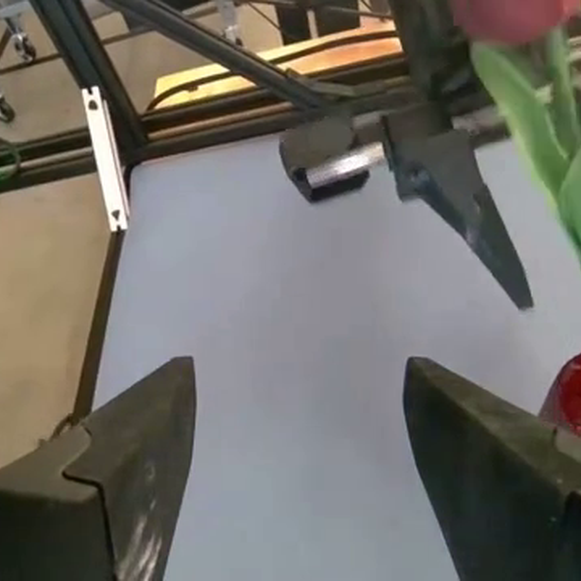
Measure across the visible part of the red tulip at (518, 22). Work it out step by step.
Physical span ≈ 3.6 cm
Edges: (455, 22), (560, 22)
Apparent span = 560 - 455 = 105 px
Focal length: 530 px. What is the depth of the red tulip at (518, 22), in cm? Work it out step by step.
Distance = focal length × physical span / apparent span = 530 × 3.6 / 105 = 18.2 cm
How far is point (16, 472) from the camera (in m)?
0.061
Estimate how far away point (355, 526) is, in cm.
33.7
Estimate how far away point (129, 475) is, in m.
0.067
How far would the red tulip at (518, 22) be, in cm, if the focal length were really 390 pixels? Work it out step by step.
Distance = focal length × physical span / apparent span = 390 × 3.6 / 105 = 13.4 cm
